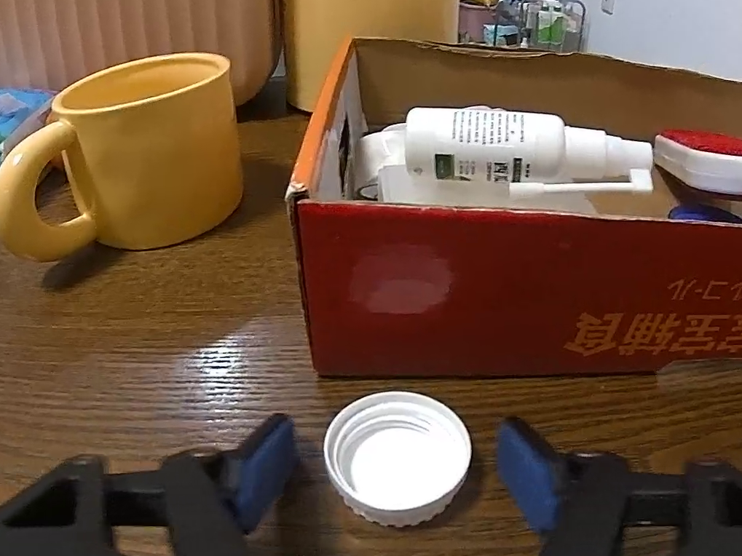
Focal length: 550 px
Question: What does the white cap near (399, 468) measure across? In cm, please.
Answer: 4.0 cm

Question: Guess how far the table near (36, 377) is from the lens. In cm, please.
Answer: 17.9 cm

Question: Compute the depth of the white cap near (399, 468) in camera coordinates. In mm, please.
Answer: 146 mm

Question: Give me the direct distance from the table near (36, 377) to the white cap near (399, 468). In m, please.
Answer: 0.148 m

